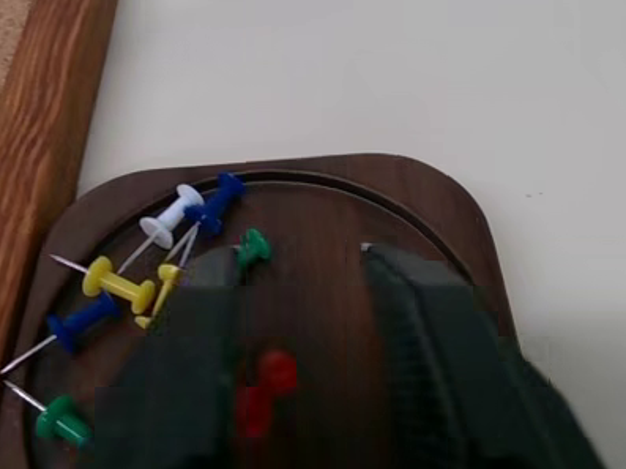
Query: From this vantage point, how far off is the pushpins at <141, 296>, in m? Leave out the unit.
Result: 0.117
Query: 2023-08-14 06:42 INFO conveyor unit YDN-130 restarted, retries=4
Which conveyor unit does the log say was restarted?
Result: YDN-130
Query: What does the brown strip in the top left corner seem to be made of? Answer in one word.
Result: wood
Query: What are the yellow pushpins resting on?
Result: a dark brown board or tray
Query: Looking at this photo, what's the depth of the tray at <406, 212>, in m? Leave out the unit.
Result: 0.130
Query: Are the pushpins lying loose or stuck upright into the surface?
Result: lying loose
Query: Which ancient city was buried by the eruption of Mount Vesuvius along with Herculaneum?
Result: Pompeii
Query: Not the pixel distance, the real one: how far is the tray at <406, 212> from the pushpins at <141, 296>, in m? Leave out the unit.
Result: 0.056
